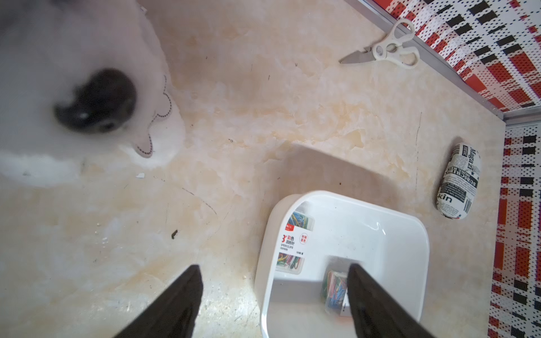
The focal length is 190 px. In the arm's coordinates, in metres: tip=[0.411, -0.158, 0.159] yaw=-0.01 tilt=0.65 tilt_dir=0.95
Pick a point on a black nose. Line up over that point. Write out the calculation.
Black nose: pixel (110, 97)
Spot straight below the gripper: (224, 218)
Error right in the image ≈ -0.061 m
Error up in the image ≈ 0.068 m
Image right, in the arm's axes = (cos(yaw), sin(yaw)) = (cos(-0.01), sin(-0.01)) = (1.000, -0.010)
Image up, in the arm's axes = (-sin(yaw), cos(yaw)) = (0.010, 1.000)
Move = error right * image right + error up * image up = -0.061 * (1.000, -0.010) + 0.068 * (0.010, 1.000) = (-0.060, 0.069) m
Target = tip + move = (0.411, -0.158) + (-0.060, 0.069) = (0.351, -0.089) m
Distance to move = sqrt((-0.060)^2 + 0.069^2) = 0.091 m
Lined up already (within 0.02 m)? 0.091 >= 0.02, so no
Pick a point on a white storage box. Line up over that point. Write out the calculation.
White storage box: pixel (365, 235)
Spot straight below the gripper: (224, 218)
Error right in the image ≈ 0.220 m
Error up in the image ≈ -0.043 m
Image right, in the arm's axes = (cos(yaw), sin(yaw)) = (cos(-0.01), sin(-0.01)) = (1.000, -0.010)
Image up, in the arm's axes = (-sin(yaw), cos(yaw)) = (0.010, 1.000)
Move = error right * image right + error up * image up = 0.220 * (1.000, -0.010) + (-0.043) * (0.010, 1.000) = (0.220, -0.045) m
Target = tip + move = (0.411, -0.158) + (0.220, -0.045) = (0.631, -0.203) m
Distance to move = sqrt(0.220^2 + (-0.045)^2) = 0.225 m
Lined up already (within 0.02 m)? 0.225 >= 0.02, so no
